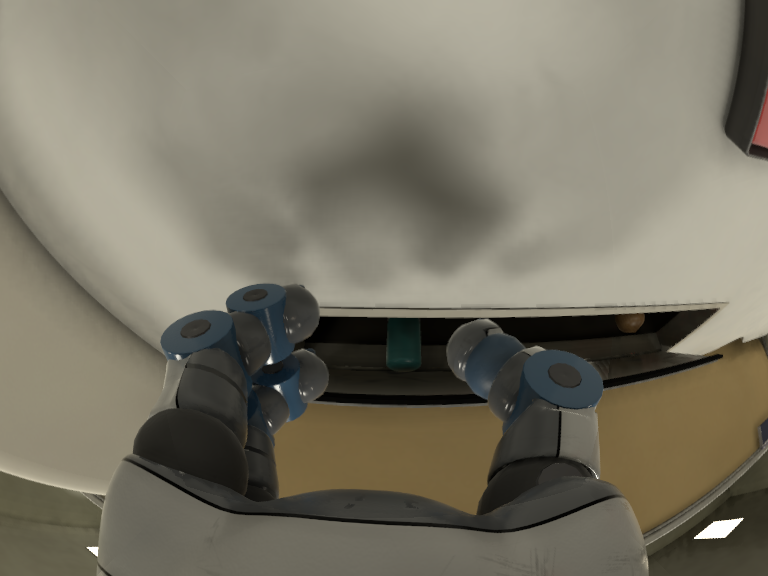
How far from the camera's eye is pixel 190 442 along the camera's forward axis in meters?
0.038

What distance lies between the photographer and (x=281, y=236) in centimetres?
11.6

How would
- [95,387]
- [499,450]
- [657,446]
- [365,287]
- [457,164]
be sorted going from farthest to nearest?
[657,446] > [95,387] > [365,287] > [457,164] > [499,450]

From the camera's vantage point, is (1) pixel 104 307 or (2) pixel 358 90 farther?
(1) pixel 104 307

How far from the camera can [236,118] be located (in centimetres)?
7.2

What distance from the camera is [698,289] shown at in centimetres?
13.1

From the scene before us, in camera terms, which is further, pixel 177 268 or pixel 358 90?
pixel 177 268

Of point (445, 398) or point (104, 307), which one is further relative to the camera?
point (104, 307)

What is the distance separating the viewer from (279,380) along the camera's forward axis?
97 millimetres

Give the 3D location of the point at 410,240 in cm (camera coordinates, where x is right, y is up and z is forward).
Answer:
(1.1, 1.9, 11.6)

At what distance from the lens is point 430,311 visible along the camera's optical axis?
15.8cm

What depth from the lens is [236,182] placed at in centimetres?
9.3

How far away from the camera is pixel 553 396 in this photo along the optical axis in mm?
64

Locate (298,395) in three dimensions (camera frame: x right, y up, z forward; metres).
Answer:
(-0.033, -0.041, 0.104)

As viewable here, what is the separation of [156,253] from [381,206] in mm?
125

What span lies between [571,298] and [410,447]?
8.68 inches

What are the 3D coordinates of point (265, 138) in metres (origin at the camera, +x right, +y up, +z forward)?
(-0.037, 0.047, 0.079)

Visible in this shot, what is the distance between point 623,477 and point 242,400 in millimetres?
414

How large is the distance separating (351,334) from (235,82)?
238 mm

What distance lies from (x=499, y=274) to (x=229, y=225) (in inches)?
4.86

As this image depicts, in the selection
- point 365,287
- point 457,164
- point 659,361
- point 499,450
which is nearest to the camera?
point 499,450

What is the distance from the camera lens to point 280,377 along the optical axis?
9.9 centimetres
